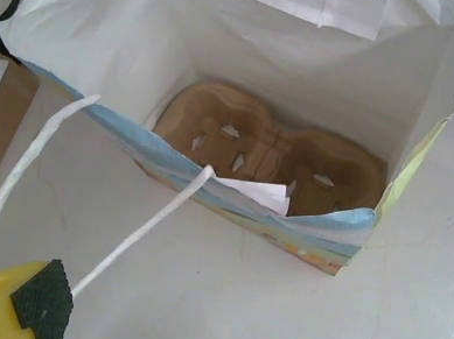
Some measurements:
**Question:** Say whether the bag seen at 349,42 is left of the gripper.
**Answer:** no

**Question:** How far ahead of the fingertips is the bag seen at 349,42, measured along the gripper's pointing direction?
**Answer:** approx. 21cm

